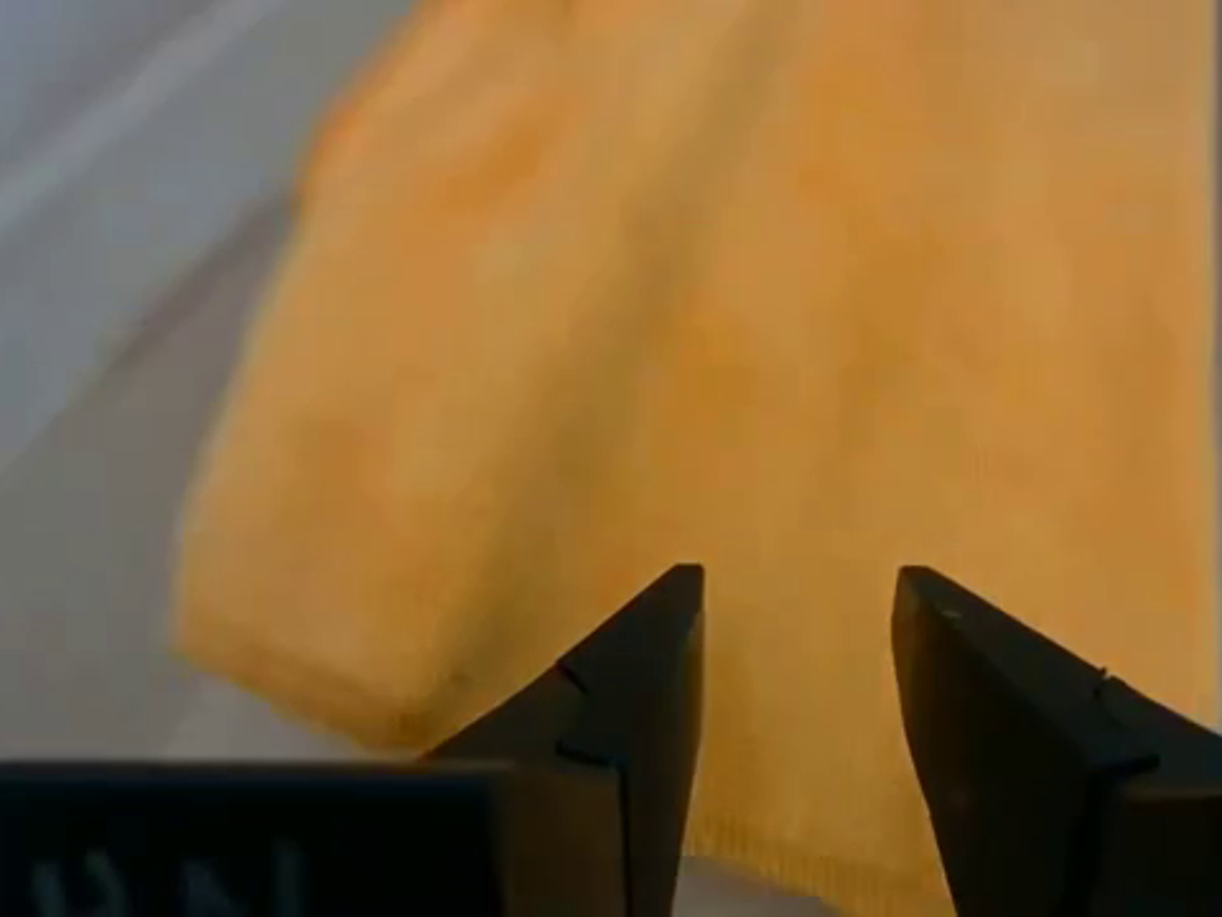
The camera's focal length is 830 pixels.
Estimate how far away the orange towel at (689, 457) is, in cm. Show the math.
Physical span ~ 18.6 cm
Edge pixels: (207, 457), (1210, 457)
Span in pixels = 1210 - 207 = 1003 px
Depth = focal length * physical span / span in pixels = 830 * 18.6 / 1003 = 15.4 cm
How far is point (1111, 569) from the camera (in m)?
0.153
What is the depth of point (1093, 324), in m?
0.172
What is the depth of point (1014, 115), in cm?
18.8
